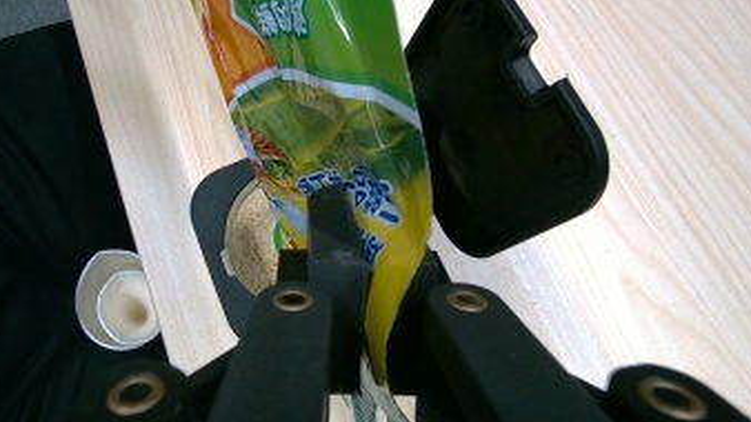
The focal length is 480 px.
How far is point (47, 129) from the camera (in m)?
0.378
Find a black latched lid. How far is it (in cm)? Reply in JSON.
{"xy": [518, 156], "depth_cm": 13.2}
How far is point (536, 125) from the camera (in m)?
0.124
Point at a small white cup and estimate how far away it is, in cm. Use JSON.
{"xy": [116, 312], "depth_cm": 40.4}
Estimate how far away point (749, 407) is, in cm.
24.2
